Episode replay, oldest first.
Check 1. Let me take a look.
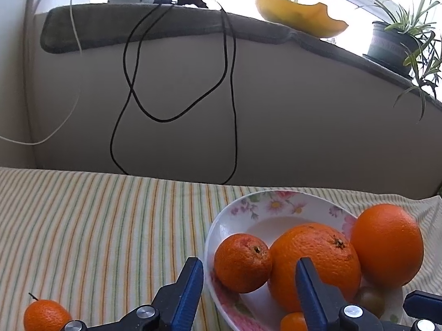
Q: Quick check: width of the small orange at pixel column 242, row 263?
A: about 3.7cm
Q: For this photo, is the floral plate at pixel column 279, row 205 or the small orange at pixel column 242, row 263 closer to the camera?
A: the small orange
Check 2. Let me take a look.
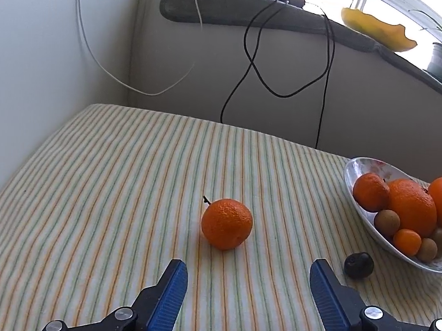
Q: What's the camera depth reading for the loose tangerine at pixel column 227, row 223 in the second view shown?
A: about 16.8cm
